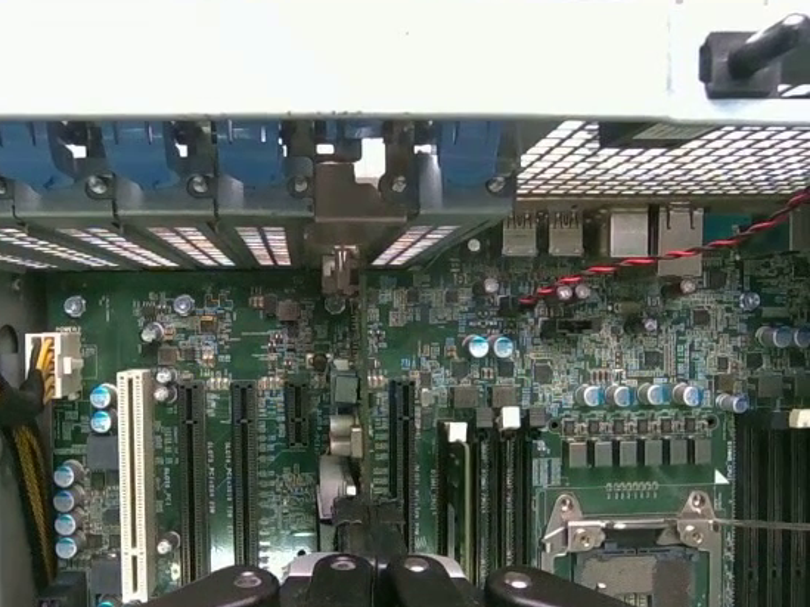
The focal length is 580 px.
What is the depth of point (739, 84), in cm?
8.2
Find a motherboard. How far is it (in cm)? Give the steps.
Pixel: (555, 430)
Edge pixels: (52, 417), (738, 437)
Apparent span = √((738 - 52)² + (437 - 417)²) = 686 px
True span ≈ 27.7 cm
Distance from the camera = focal length × true span / apparent span = 580 × 27.7 / 686 = 23.4 cm
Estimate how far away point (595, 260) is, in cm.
22.2
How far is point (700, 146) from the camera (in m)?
0.14
